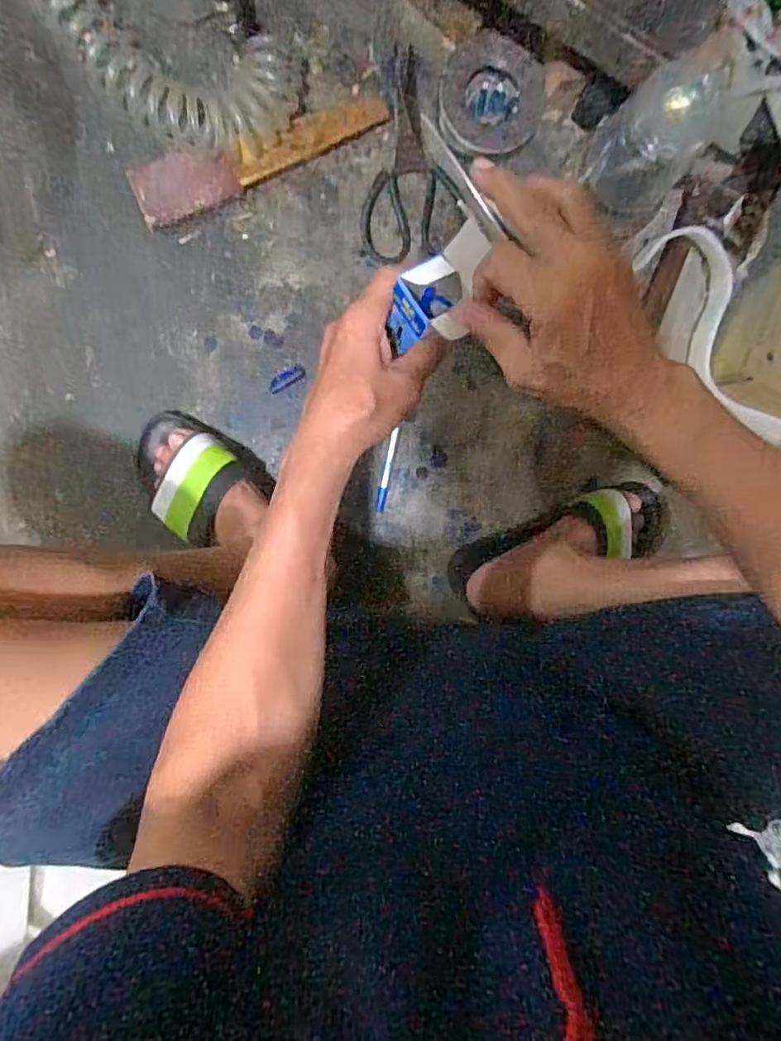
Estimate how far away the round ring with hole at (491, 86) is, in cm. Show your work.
Endpoints: (492, 31), (492, 159)
Real span ≈ 13.3 cm
Span in the image = 159 - 31 = 128 px
Focal length ≈ 570 px
Distance = focal length * real span / span in the image = 570 * 13.3 / 128 = 59.2 cm
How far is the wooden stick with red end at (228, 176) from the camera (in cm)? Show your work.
Endpoints: (137, 206), (386, 104)
Real span ≈ 27.4 cm
Span in the image = sqrt((386 - 137)^2 + (206 - 104)^2) = 269 px
Distance = focal length * real span / span in the image = 570 * 27.4 / 269 = 58.1 cm
